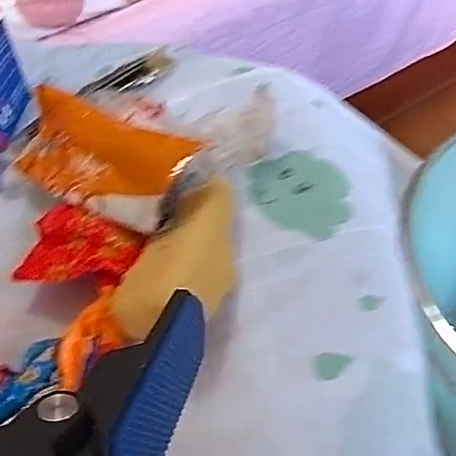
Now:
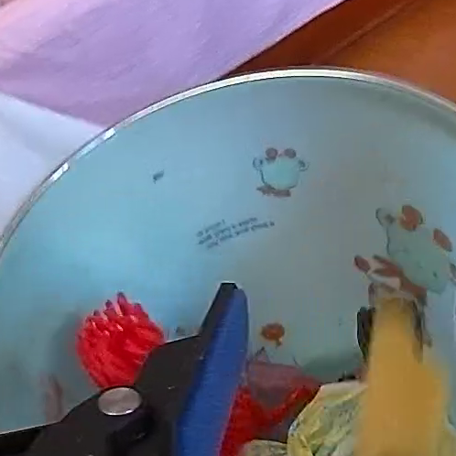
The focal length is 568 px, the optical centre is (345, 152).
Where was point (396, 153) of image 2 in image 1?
out of view
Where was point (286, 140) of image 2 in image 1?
out of view
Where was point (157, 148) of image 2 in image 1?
out of view
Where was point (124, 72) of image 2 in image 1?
hidden
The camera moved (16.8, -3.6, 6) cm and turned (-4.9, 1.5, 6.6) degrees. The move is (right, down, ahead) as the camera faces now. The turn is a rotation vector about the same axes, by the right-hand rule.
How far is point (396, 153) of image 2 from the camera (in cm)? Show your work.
Match in image 1: out of view, so can't triangulate
Depth: about 26.0 cm
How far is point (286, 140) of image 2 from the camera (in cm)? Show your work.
Match in image 1: out of view, so can't triangulate
Depth: about 28.5 cm
